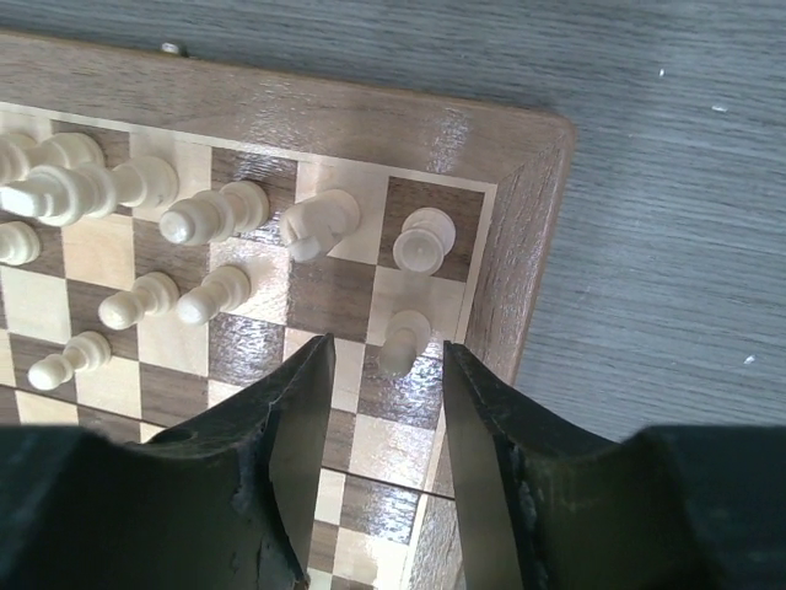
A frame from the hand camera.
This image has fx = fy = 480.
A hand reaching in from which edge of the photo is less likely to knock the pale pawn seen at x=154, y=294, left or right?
Right.
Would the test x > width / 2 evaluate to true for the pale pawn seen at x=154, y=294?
No.
